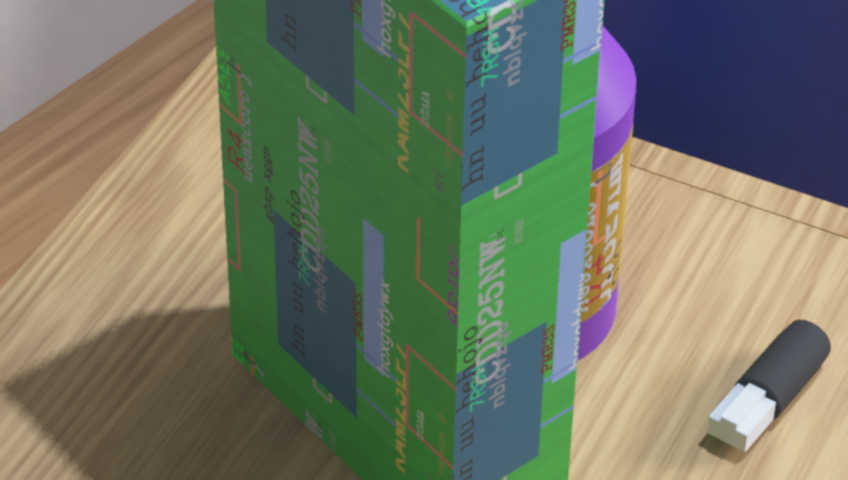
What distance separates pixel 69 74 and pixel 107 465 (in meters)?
0.630

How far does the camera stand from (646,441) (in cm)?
71.3

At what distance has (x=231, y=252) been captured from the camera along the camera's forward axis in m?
0.704

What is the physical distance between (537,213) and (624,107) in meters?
0.078

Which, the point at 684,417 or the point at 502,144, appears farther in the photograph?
the point at 684,417

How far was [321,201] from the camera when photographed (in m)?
0.649

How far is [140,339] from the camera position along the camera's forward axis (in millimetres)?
738

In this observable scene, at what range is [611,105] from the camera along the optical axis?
681mm

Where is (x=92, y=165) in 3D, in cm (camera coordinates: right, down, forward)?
(-15.7, -3.5, 127.4)

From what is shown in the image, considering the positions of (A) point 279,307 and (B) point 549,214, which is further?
(A) point 279,307

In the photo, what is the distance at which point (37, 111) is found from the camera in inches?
51.27

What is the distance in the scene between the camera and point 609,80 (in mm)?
682

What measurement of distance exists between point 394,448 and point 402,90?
120 millimetres

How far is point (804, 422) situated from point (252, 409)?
0.148m

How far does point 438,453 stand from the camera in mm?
658

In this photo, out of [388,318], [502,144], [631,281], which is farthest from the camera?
[631,281]

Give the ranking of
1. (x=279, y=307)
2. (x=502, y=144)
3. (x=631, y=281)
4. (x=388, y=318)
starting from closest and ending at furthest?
(x=502, y=144) → (x=388, y=318) → (x=279, y=307) → (x=631, y=281)

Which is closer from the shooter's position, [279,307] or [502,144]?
[502,144]

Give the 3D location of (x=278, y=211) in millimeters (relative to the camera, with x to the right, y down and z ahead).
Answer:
(-36, -7, 671)

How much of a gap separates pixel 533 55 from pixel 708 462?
169 mm

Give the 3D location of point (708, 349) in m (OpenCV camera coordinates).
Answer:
(0.078, 0.030, 0.738)

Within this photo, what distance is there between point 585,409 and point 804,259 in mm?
88

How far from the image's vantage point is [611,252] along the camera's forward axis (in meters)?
0.717
